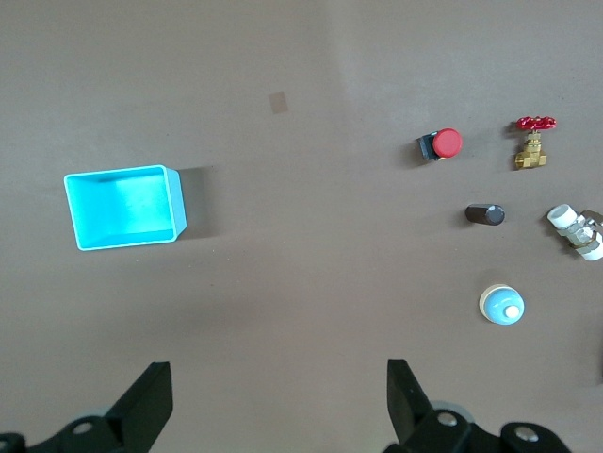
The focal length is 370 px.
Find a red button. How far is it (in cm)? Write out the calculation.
Position in the image: (447, 141)
Edge pixels: (432, 142), (462, 142)
Size in the image = 462 - 432 = 30 px
Real size ≈ 4.0 cm
Depth = focal length * real size / size in the image = 370 * 4.0 / 30 = 49.3 cm
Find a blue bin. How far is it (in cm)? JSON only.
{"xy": [126, 207], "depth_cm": 57.5}
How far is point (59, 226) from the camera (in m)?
0.583
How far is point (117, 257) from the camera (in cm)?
59.1
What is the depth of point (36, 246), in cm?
58.8
